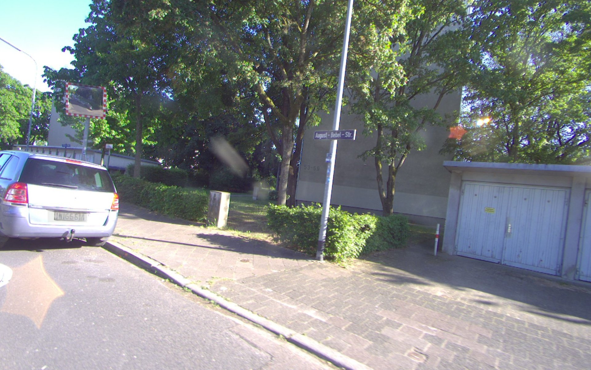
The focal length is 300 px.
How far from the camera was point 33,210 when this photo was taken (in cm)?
470

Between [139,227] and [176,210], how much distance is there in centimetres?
227

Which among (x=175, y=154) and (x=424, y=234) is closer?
(x=424, y=234)

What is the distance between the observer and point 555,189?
8236 mm

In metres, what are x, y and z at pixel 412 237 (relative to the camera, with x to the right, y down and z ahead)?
(4.69, 1.71, 12.32)

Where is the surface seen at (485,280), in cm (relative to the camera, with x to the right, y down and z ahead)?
(416, 184, 668)

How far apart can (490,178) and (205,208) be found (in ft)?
28.7

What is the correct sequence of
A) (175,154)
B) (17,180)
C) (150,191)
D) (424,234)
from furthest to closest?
(175,154) > (424,234) > (150,191) > (17,180)

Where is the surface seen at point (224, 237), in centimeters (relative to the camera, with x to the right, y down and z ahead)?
(-189, 111, 795)

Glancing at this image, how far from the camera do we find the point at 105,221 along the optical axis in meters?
5.54

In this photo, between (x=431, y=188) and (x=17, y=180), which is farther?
(x=431, y=188)

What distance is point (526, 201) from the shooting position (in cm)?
859

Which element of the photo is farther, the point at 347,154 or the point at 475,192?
the point at 347,154

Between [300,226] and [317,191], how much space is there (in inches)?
589

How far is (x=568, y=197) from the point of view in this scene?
8.05 metres

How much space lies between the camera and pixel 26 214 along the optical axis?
461 cm

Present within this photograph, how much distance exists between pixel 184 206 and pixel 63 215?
4791 mm

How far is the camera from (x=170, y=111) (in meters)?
14.6

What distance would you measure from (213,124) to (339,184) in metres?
26.9

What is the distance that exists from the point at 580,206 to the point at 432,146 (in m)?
13.9

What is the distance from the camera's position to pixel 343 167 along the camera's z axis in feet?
71.1

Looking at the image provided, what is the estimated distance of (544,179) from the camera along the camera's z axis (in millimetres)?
8287

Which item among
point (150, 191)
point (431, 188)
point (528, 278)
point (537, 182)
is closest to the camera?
point (528, 278)
